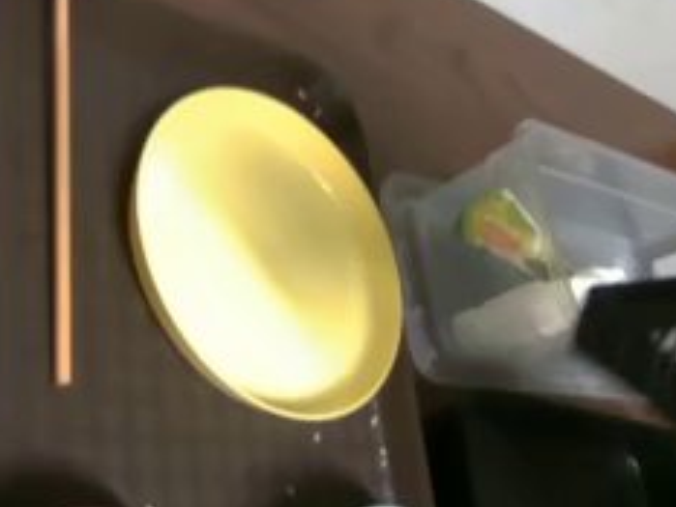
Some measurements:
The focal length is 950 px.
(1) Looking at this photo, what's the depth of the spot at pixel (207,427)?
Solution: ~17.5 in.
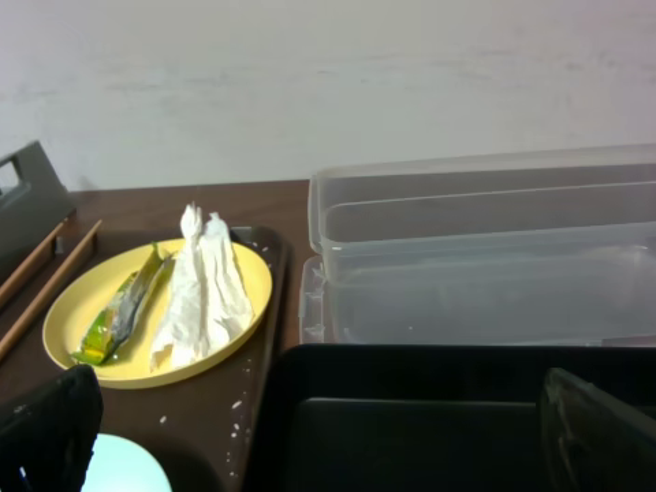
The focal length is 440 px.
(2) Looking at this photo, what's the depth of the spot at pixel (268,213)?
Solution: ~20.8 in.
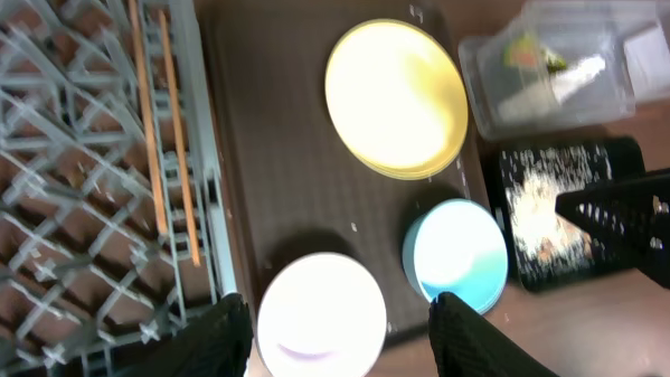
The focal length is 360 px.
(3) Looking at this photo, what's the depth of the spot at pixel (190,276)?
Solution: ~13.0 in.
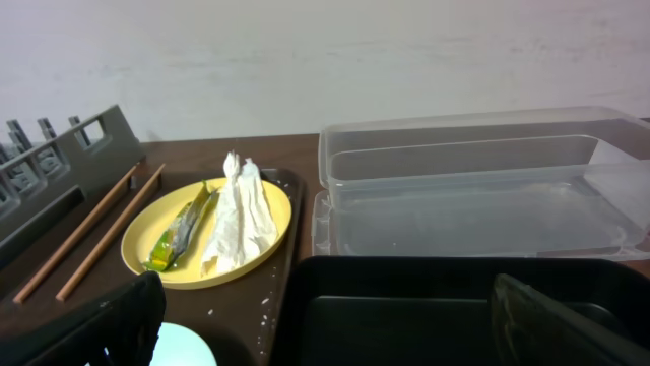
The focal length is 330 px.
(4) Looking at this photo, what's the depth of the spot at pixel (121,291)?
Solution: ~3.1 in.
